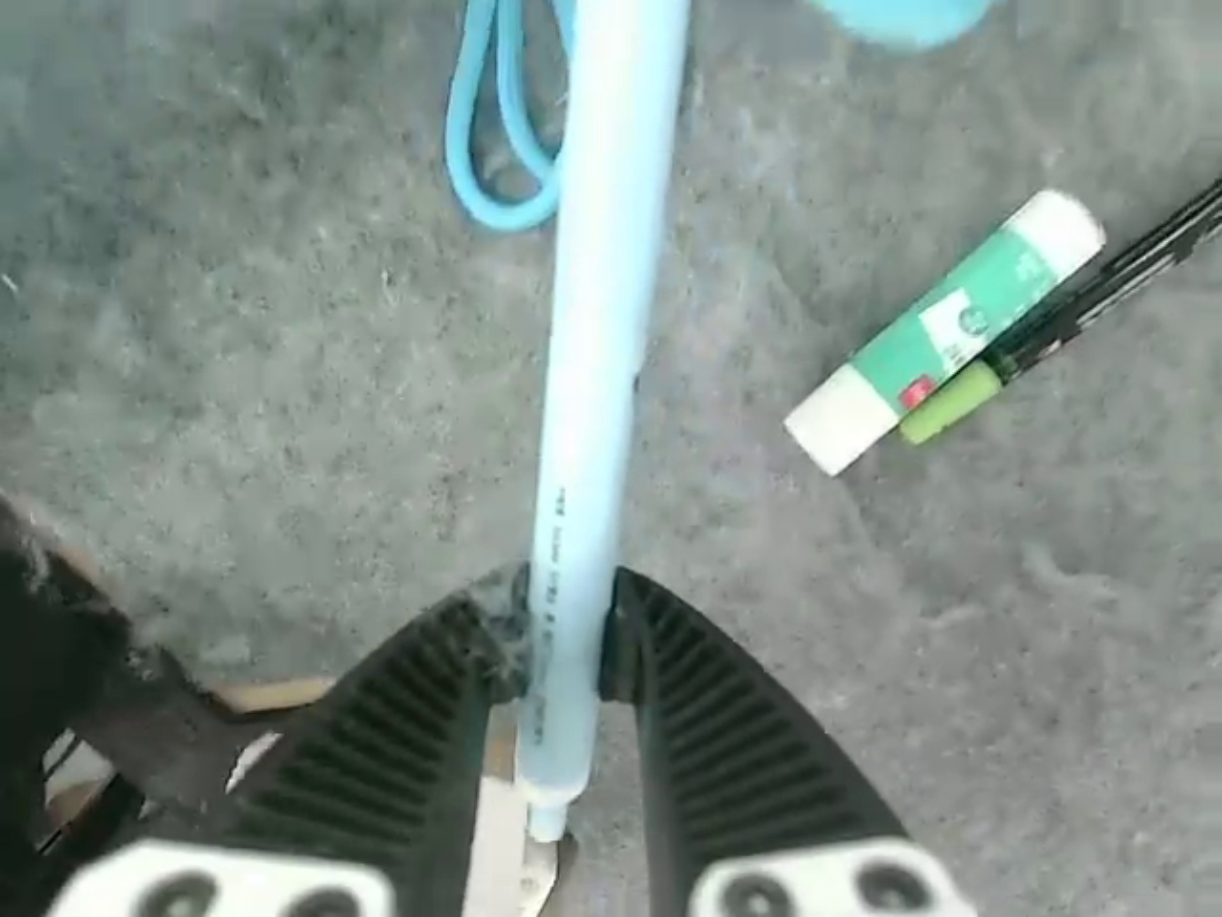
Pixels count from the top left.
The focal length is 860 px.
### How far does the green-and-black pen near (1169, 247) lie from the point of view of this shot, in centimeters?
21 cm.

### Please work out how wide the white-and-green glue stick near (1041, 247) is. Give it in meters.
0.02 m.

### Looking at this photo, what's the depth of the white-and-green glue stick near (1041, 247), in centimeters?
20 cm.

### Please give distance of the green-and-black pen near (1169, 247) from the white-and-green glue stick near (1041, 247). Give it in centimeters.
4 cm.

